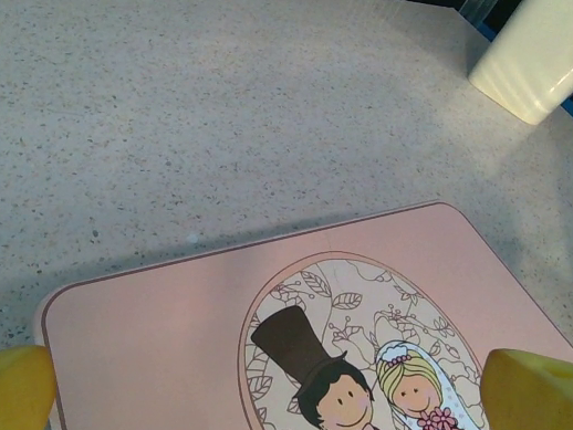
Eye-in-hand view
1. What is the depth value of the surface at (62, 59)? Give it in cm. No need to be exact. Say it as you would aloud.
thirty-six centimetres
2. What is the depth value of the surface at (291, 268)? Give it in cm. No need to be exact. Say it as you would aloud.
twenty centimetres
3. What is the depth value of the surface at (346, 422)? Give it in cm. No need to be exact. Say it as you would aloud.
sixteen centimetres
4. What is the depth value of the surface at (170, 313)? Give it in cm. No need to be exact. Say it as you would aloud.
seventeen centimetres
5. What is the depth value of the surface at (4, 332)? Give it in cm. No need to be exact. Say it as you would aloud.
twenty-two centimetres
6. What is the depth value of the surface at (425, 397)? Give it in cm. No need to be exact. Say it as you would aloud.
eighteen centimetres
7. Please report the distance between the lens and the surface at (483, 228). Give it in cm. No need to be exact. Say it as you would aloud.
forty-two centimetres
